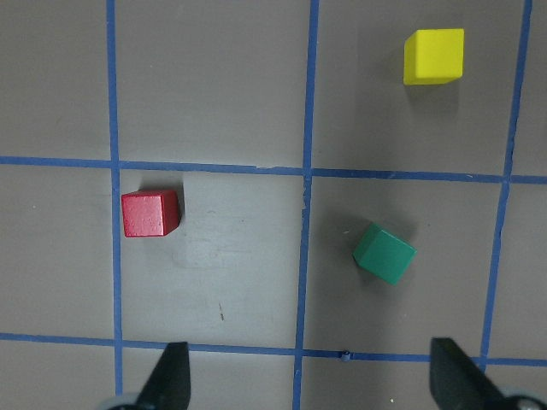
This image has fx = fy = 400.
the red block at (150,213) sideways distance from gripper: left by 15 centimeters
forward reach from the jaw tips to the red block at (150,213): 29 centimeters
